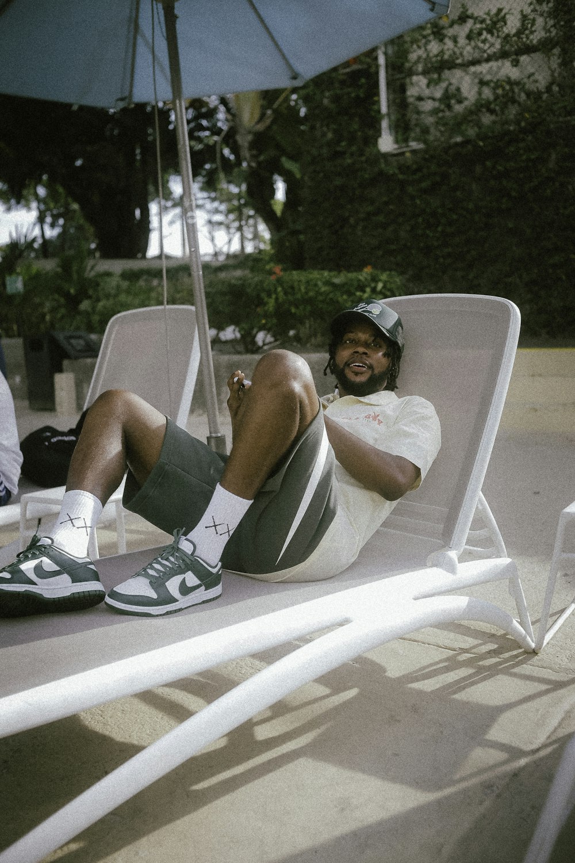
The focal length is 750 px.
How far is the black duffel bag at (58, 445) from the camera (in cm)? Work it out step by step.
Endpoints: (86, 409), (62, 485)
Physical span: about 34.3 cm
Span in the image = sqrt((86 - 62)^2 + (485 - 409)^2) = 80 px
Distance = focal length * physical span / span in the image = 750 * 34.3 / 80 = 321.6 cm
